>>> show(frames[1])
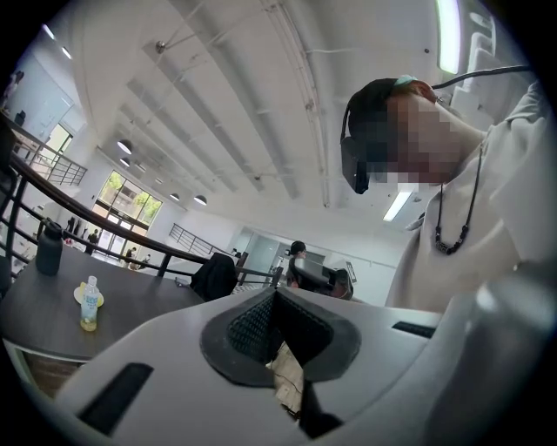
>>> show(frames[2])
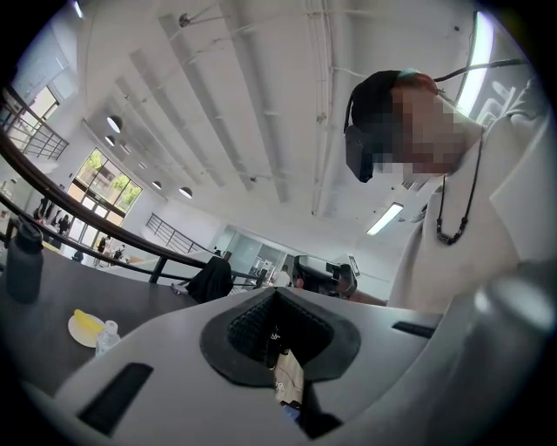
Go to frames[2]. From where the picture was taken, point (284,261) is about 4.20 m away.
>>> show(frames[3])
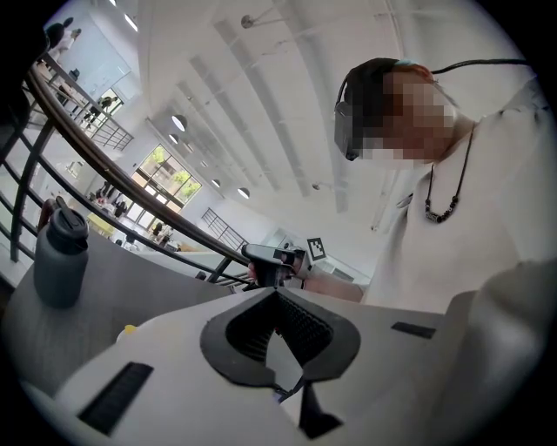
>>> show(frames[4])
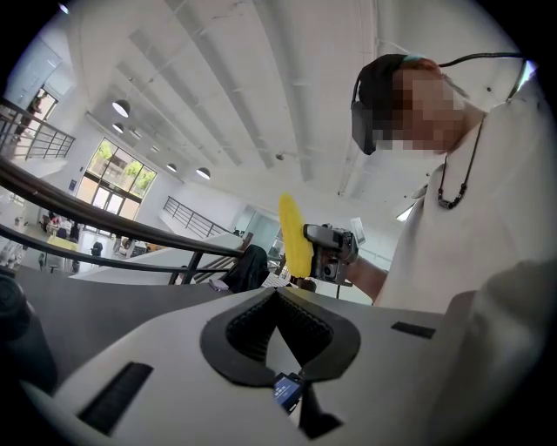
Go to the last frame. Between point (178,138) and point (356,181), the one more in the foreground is point (356,181).
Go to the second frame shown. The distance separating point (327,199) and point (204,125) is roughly 3.08 m.
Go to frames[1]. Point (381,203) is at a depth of 2.10 m.
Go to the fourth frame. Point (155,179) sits 4.23 m from the camera.
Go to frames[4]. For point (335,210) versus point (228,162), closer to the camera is point (335,210).
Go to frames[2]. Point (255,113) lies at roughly 1.59 m from the camera.
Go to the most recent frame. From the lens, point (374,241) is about 2.50 m away.
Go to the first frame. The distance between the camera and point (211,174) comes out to 3.86 m.
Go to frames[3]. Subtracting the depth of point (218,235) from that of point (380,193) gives -3.23 m.
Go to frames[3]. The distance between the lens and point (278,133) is 2.41 m.
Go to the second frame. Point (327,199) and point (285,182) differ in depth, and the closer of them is point (327,199).
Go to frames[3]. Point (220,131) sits 3.33 m from the camera.
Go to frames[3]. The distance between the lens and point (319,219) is 3.61 m.
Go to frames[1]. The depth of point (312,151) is 2.05 m.
